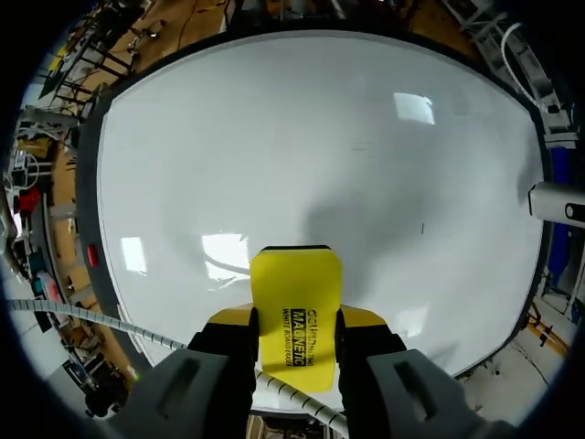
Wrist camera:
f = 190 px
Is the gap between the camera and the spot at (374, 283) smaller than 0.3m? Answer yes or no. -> Yes.
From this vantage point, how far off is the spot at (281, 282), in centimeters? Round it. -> 9cm.
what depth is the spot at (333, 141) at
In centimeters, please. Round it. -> 16cm.
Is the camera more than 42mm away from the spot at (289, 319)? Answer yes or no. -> Yes.
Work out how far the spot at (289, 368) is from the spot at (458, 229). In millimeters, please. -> 219mm.
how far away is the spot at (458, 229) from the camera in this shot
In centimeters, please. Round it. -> 17cm.
